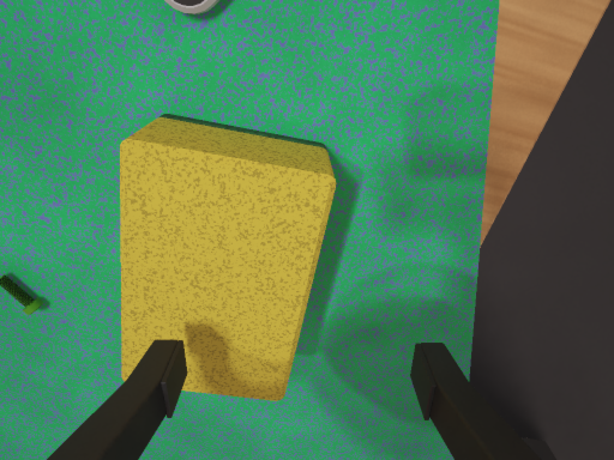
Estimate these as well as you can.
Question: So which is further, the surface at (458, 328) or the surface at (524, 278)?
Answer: surface at (524, 278)

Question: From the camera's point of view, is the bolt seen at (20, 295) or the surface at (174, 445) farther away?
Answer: surface at (174, 445)

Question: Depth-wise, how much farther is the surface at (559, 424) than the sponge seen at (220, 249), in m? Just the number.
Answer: 1.304

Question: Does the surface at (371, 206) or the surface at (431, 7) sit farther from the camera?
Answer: surface at (371, 206)

